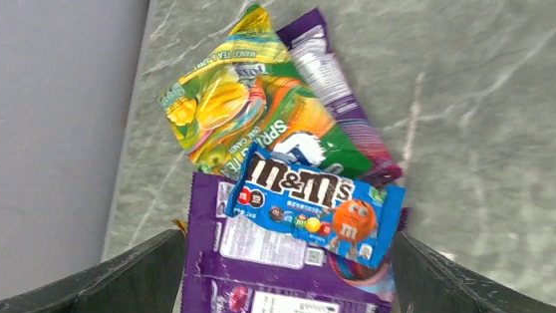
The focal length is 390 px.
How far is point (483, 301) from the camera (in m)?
0.084
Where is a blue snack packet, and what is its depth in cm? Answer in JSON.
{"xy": [338, 213], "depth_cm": 27.8}
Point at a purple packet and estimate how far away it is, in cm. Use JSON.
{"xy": [305, 36], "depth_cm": 34.0}
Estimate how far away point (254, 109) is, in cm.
30.5
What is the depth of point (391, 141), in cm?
33.5
